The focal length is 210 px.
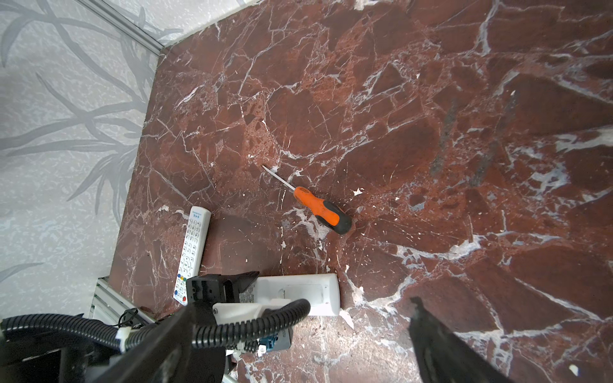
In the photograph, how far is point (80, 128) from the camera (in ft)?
2.002

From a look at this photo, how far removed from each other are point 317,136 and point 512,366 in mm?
332

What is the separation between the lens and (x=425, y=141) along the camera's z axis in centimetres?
27.3

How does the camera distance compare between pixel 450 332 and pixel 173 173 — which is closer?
pixel 450 332

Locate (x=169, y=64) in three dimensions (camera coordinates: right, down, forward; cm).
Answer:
(-39.6, -36.8, 66.0)

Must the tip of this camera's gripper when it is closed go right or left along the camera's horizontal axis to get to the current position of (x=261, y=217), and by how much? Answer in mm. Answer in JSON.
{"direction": "left", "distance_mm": 67}

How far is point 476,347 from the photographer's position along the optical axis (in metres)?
0.219

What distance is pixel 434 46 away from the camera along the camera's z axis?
28.6cm

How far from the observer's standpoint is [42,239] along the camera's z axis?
1.856ft

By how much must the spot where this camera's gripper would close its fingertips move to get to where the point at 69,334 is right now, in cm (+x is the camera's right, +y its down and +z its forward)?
(-17.6, 5.2, 7.2)

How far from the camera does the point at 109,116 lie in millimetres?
661

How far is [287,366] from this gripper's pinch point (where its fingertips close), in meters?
0.288

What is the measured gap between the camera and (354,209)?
0.998 ft

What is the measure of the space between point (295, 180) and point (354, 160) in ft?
0.331

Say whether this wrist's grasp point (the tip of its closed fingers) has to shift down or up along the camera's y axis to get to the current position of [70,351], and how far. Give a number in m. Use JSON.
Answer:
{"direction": "down", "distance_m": 0.062}

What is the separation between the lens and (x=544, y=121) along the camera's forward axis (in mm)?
221

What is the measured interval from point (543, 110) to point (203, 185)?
0.537 meters

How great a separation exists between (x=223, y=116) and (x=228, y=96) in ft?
0.145

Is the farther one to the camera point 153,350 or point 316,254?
point 316,254

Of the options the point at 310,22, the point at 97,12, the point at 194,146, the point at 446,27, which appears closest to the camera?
the point at 446,27

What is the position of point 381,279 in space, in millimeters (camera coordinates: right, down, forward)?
(104, 101, 272)

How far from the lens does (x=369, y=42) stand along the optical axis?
13.12 inches

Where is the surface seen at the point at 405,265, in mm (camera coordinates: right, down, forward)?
(130, 82, 261)

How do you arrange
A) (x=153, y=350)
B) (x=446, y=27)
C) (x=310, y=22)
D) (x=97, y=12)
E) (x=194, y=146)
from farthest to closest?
(x=97, y=12) → (x=194, y=146) → (x=310, y=22) → (x=446, y=27) → (x=153, y=350)

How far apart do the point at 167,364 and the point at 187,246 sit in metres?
0.410

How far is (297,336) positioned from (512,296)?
0.841 feet

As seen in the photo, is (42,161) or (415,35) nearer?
(415,35)
